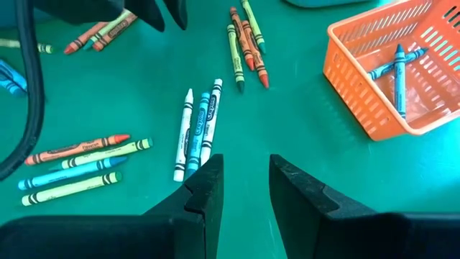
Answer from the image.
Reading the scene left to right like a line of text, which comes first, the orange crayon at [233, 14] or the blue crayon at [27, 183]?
the blue crayon
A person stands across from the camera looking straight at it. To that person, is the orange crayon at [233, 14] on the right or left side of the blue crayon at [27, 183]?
left
